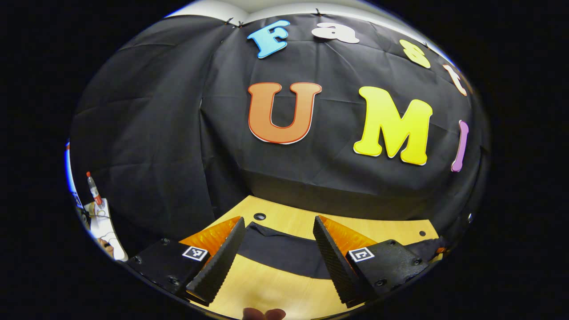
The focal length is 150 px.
3D dist the point at (172, 210) to the point at (313, 198): 697mm
measured depth of the point at (273, 93): 514mm
range to the point at (172, 210): 515mm
lens-to-point at (313, 198) distance: 567mm
farther of the point at (234, 127) and the point at (324, 129): the point at (234, 127)
viewer distance to the point at (243, 61): 516mm
camera depth of the point at (302, 163): 540mm
